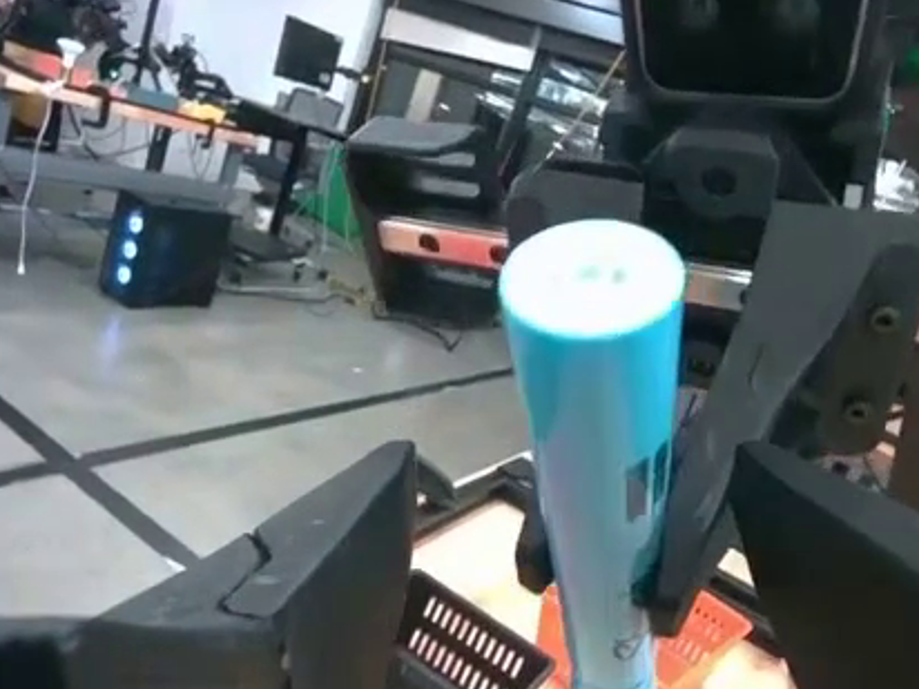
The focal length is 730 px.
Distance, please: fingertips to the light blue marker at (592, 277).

About 4.1 centimetres straight-line.

